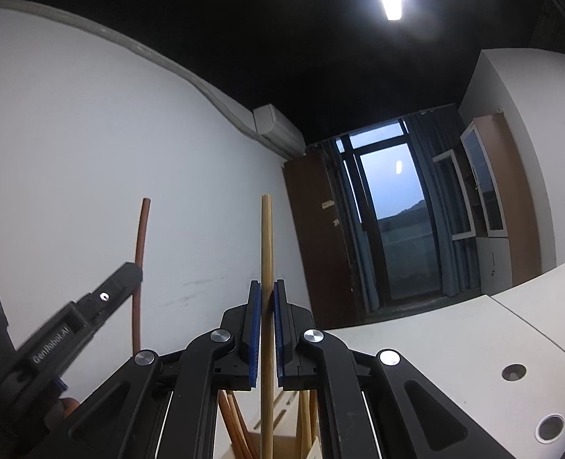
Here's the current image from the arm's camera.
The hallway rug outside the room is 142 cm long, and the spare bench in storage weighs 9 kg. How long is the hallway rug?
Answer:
142 cm
Tell me the distance between the camera and the white table at pixel (449, 353). (Unit: m) Format: JSON
Answer:
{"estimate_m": 0.41}
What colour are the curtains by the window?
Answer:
Dark blue
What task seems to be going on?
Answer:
A gripper seems to be picking up or placing a thin wooden stick at a container of sticks.
Could you estimate how far point (270, 355) is from the camera in m? Format: JSON
Answer:
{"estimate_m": 0.11}
How far is point (362, 238) from where the picture was taken in m? Format: JSON
Answer:
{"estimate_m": 3.09}
From where this photo was taken, how far away is point (370, 209) in m? Format: JSON
Answer:
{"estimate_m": 3.12}
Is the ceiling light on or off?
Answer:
On
